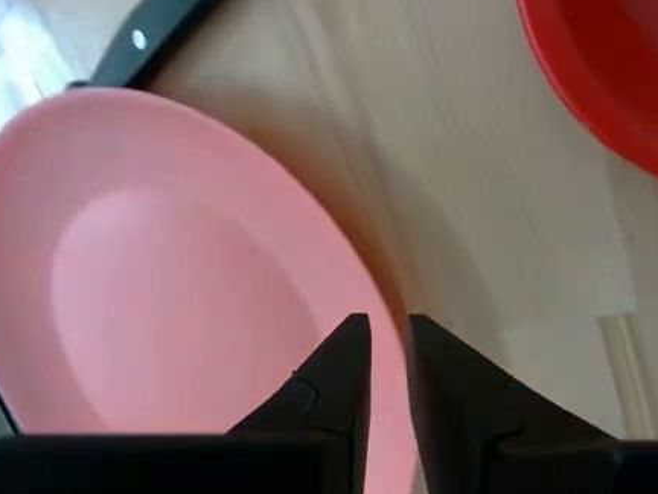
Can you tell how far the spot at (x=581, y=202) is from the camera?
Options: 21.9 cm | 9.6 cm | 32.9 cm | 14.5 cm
14.5 cm
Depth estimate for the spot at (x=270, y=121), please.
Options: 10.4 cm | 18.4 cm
18.4 cm
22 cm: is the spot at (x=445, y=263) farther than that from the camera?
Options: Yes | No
No
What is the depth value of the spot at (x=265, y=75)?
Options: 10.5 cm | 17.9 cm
17.9 cm
